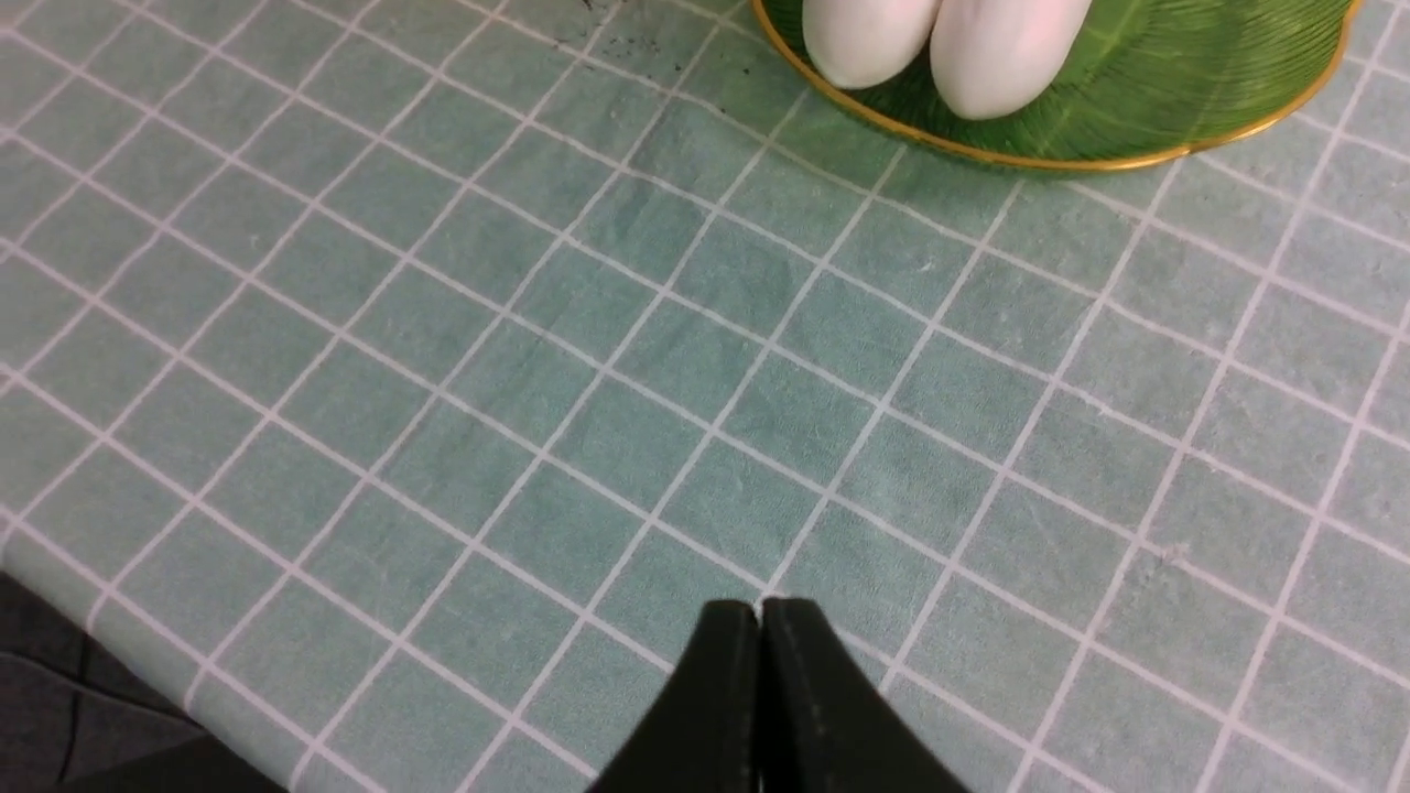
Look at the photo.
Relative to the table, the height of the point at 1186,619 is zero centimetres.
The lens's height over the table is thirty-four centimetres.
